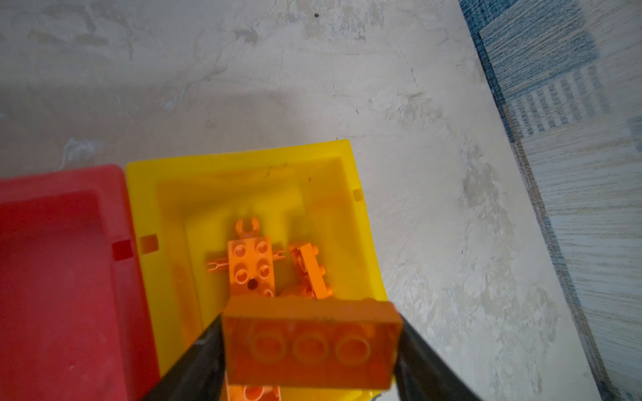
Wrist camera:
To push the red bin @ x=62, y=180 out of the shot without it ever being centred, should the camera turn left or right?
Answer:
Right
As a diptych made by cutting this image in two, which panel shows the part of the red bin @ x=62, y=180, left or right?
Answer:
Left
